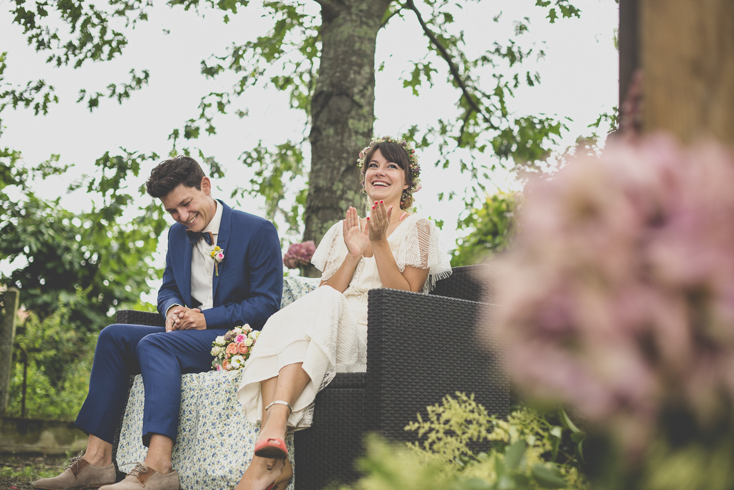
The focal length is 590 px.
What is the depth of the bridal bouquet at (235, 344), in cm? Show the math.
Edges: (212, 342), (255, 342)
Actual size ≈ 19.1 cm
Size in pixels = 255 - 212 = 43 px
Distance = focal length * actual size / size in pixels = 590 * 19.1 / 43 = 262.1 cm
